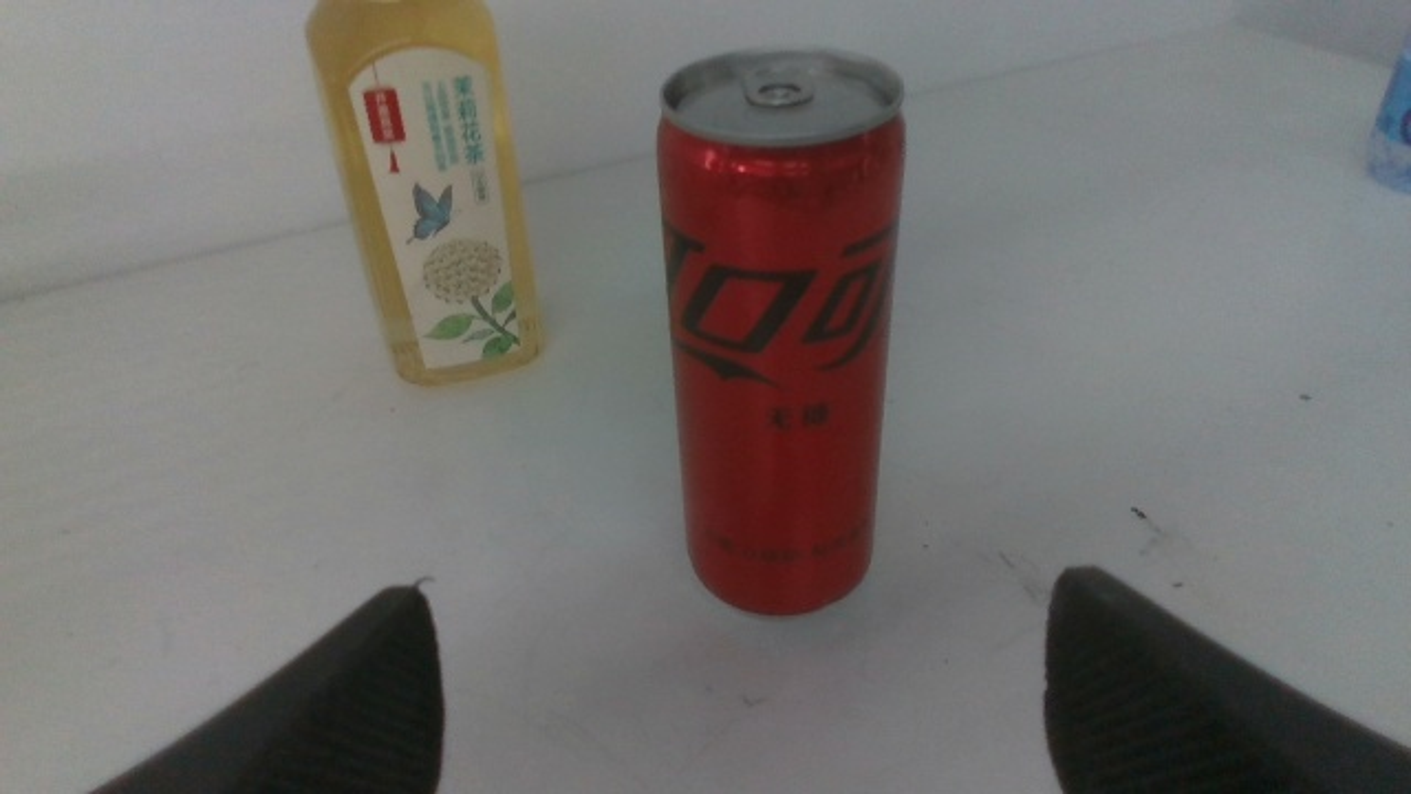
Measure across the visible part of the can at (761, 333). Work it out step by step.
Physical size ≈ 5.3 cm
Endpoints: (671, 333), (887, 333)
Size in pixels = 887 - 671 = 216 px
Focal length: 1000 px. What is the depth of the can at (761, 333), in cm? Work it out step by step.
Distance from the camera = focal length * physical size / size in pixels = 1000 * 5.3 / 216 = 24.5 cm
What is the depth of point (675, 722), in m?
0.259
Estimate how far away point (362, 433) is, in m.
0.366
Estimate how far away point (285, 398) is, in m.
0.387
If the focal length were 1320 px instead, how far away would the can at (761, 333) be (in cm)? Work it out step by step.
Distance from the camera = focal length * physical size / size in pixels = 1320 * 5.3 / 216 = 32.4 cm
